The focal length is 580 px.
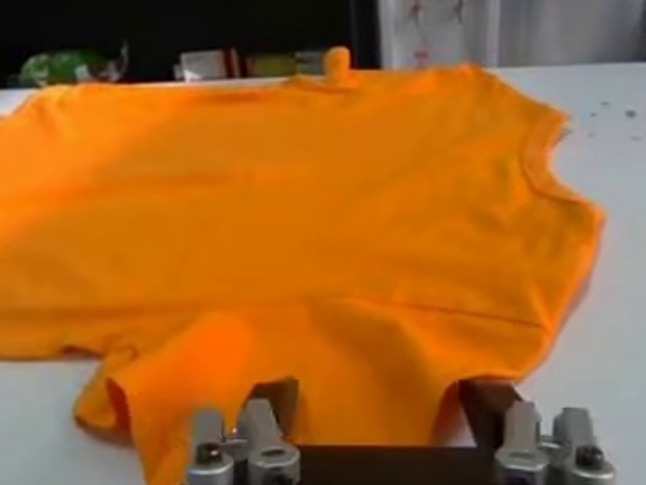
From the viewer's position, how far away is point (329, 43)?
1.855 meters

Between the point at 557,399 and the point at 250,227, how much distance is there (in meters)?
0.208

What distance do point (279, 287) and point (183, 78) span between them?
1765 millimetres

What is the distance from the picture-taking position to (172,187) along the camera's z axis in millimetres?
423

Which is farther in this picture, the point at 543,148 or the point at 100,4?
the point at 100,4

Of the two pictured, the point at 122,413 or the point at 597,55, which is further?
the point at 597,55

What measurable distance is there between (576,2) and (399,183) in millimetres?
1650

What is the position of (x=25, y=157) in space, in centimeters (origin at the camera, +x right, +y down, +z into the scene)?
(-25.6, -7.3, 51.0)

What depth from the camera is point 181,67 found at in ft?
6.271

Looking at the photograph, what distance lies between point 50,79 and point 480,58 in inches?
52.36

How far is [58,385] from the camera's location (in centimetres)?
25.6

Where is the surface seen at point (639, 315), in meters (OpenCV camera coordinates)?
(0.143, 0.033, 0.250)

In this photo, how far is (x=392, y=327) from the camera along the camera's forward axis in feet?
0.842

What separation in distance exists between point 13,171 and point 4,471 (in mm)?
330

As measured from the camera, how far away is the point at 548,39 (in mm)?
1767

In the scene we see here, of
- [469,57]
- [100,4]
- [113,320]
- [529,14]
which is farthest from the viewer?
[100,4]

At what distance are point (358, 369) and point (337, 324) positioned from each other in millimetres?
24

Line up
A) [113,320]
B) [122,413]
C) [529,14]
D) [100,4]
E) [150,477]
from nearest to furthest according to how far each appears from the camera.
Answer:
[150,477] → [122,413] → [113,320] → [529,14] → [100,4]

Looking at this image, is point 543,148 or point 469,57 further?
point 469,57

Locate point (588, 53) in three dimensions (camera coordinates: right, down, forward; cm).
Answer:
(83.5, -59.1, 176.5)

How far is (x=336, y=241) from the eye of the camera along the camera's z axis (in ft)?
1.084

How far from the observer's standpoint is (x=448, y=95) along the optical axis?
0.525 meters

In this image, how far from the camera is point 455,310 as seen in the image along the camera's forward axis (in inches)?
10.44
